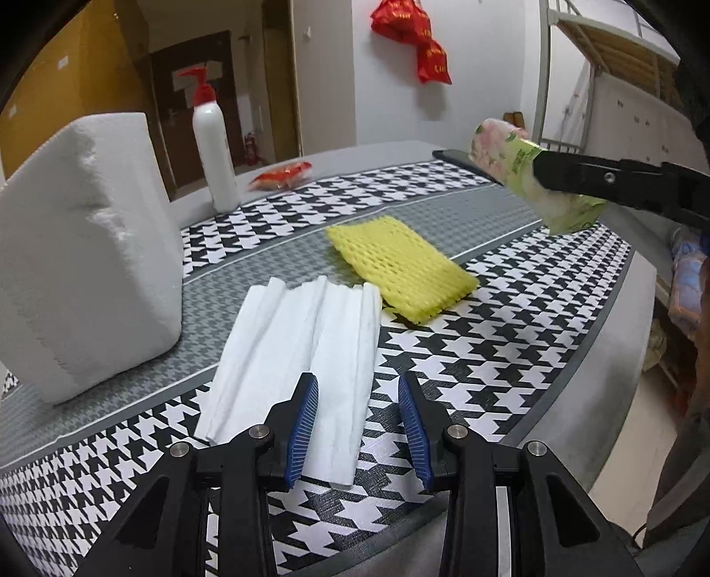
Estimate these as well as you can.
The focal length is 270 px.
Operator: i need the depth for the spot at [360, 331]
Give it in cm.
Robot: 15.6 centimeters
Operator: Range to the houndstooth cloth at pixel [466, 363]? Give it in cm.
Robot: 15.0 centimeters
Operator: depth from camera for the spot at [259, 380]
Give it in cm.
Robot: 13.9 centimeters
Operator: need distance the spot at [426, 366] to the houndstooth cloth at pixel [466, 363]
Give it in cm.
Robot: 2.5 centimeters
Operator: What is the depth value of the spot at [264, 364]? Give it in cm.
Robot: 14.5 centimeters
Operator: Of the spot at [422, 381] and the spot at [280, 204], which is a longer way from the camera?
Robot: the spot at [280, 204]
